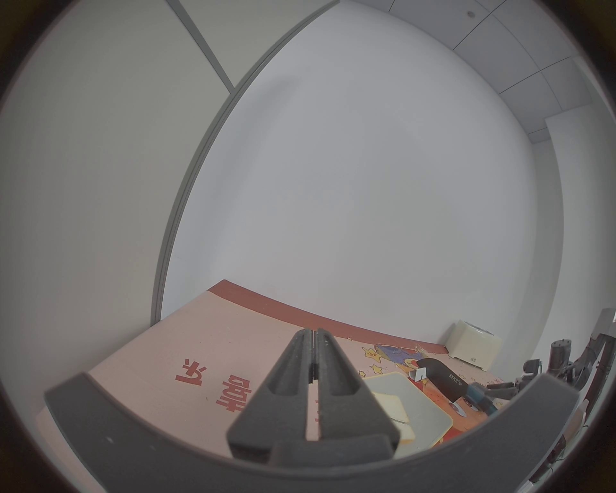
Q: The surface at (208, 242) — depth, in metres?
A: Depth: 0.52 metres.
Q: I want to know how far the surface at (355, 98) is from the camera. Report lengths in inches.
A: Looks like 21 inches.
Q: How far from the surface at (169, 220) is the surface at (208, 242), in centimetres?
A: They're about 35 centimetres apart.
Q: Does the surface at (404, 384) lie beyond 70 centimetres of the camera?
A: nope
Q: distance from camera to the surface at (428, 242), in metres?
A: I'd say 0.58 metres.
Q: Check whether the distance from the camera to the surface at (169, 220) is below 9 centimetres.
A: nope
